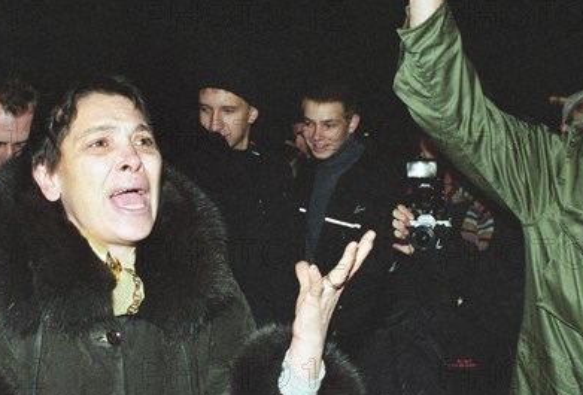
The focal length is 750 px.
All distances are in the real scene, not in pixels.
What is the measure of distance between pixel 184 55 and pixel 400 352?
5681 millimetres

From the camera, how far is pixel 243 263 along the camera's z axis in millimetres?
3644

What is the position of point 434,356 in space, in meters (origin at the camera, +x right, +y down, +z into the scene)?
(0.64, 0.72, 3.39)

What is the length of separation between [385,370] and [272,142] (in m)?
3.51

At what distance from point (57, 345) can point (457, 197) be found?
2036 millimetres

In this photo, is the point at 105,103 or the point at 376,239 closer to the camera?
the point at 105,103

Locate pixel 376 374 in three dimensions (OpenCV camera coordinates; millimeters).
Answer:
(384, 802, 3414)

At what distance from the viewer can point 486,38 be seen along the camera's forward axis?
11517mm

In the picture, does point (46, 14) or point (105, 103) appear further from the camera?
point (46, 14)

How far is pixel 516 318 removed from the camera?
10.6 ft

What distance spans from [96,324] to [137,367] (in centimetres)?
19

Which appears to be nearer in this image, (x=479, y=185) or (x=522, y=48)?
(x=479, y=185)

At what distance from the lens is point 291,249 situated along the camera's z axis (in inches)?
147

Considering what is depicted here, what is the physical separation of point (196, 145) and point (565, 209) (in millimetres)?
1873

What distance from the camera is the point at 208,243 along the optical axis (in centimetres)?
251

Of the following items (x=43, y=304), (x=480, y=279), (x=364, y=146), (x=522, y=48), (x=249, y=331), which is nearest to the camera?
(x=43, y=304)

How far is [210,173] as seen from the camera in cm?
369

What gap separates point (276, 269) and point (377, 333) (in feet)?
1.92

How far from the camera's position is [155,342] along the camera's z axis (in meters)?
2.32

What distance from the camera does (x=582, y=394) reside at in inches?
96.5

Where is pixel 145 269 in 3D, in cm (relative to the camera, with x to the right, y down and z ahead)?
(-47, 23, 242)

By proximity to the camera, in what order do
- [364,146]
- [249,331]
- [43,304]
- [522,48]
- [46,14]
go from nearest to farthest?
[43,304]
[249,331]
[364,146]
[46,14]
[522,48]

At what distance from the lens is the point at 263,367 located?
235 cm
